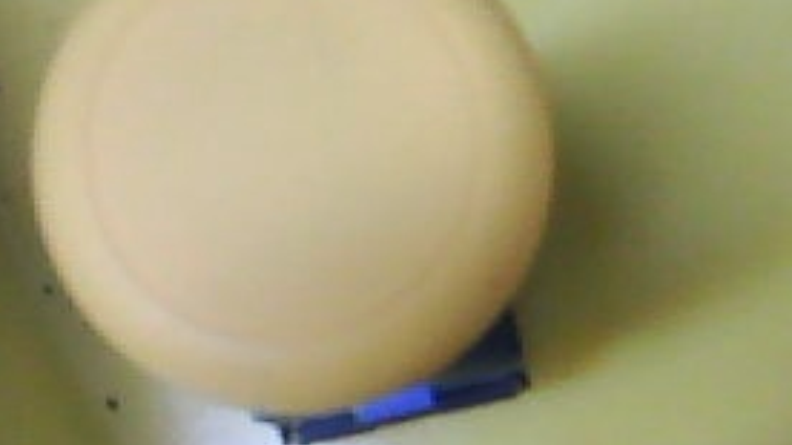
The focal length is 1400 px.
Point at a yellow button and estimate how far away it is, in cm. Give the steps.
Pixel: (294, 127)
Edges: (47, 245), (535, 68)
Size in pixels = sqrt((535 - 47)**2 + (245 - 68)**2) = 519 px
Real size ~ 3.8 cm
Distance from the camera = focal length * real size / size in pixels = 1400 * 3.8 / 519 = 10.3 cm
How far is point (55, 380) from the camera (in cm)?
17.4
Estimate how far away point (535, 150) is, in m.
0.104
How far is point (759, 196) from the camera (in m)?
0.178
